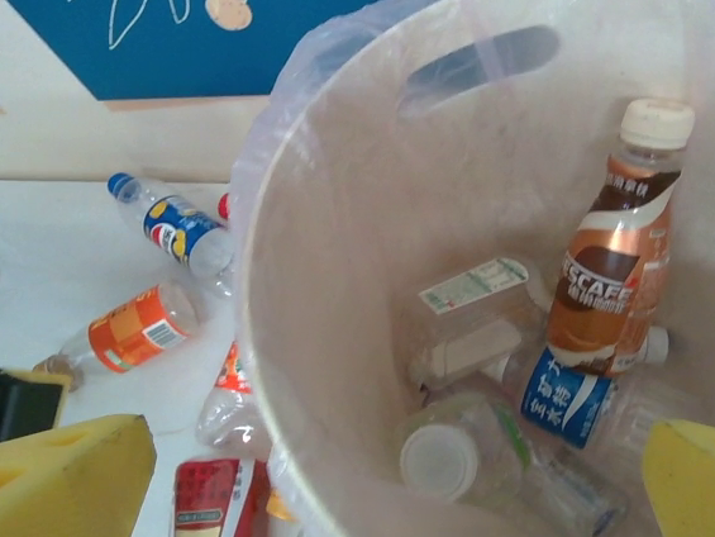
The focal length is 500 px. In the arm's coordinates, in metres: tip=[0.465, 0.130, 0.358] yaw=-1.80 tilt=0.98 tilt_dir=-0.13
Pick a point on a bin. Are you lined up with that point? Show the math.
Bin: pixel (354, 275)
Spot straight below the gripper: (440, 493)
Offset right in the picture ≈ -0.040 m
Offset up in the picture ≈ 0.107 m
Picture right, in the arm's axes = (cos(yaw), sin(yaw)) = (cos(-1.80), sin(-1.80)) = (-0.227, -0.974)
Picture up, in the arm's axes = (-sin(yaw), cos(yaw)) = (0.974, -0.227)
Move = offset right × picture right + offset up × picture up = -0.040 × (-0.227, -0.974) + 0.107 × (0.974, -0.227) = (0.113, 0.015) m
Target = tip + move = (0.465, 0.130) + (0.113, 0.015) = (0.578, 0.145) m
Distance to move = √(0.113² + 0.015²) = 0.114 m
Lined up (within 0.02 m)? 0.114 ≥ 0.02, so no
